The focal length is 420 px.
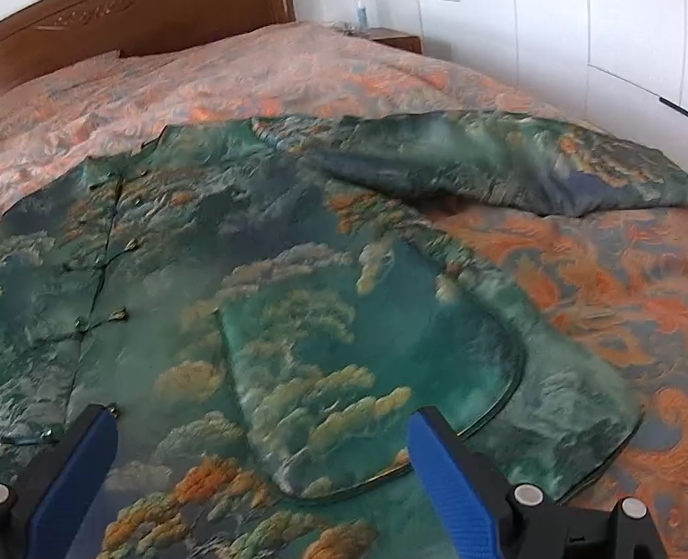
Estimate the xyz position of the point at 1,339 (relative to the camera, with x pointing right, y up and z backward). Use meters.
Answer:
(-0.289, -0.051, -0.257)

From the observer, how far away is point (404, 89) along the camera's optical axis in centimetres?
61.1

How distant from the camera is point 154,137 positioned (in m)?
0.618

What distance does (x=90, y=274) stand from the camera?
326 millimetres

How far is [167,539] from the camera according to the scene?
15.0cm

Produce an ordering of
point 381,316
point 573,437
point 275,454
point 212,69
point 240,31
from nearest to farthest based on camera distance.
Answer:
point 573,437, point 275,454, point 381,316, point 212,69, point 240,31

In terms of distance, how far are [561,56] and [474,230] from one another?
1465mm

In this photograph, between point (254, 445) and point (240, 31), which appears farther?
point (240, 31)

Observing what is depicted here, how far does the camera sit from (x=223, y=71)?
102.2cm

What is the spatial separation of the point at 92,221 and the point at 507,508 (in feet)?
1.587

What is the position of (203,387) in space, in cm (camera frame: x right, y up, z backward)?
(-7.9, -6.3, -21.9)

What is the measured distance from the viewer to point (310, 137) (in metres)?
0.451

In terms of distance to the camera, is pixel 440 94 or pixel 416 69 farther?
pixel 416 69

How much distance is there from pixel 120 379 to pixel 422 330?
18.6cm

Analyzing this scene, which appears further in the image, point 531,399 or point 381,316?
point 381,316

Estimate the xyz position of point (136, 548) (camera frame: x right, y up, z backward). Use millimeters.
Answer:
(-91, -127, -143)

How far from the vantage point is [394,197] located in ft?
1.221

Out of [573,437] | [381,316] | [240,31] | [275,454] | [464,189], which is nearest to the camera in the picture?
[573,437]

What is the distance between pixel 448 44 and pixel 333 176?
2040mm

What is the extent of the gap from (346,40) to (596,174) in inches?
41.74

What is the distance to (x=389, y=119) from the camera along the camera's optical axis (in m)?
0.401

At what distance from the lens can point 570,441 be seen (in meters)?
0.152

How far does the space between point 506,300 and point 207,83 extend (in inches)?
38.55
